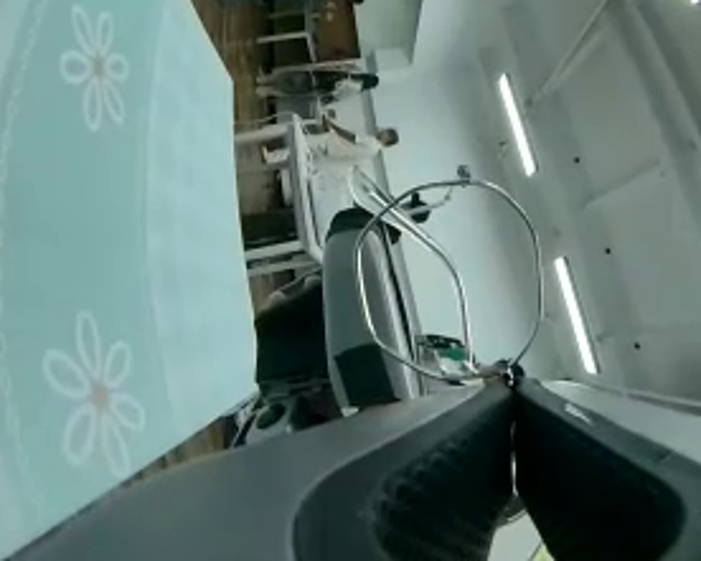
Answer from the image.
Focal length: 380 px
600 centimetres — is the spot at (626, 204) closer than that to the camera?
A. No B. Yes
B
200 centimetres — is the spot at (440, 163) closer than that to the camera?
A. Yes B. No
B
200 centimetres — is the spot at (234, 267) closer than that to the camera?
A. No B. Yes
B
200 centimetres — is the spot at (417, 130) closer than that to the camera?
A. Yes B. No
B
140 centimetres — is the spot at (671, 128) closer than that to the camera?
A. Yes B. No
B
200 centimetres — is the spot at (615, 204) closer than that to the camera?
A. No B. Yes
A
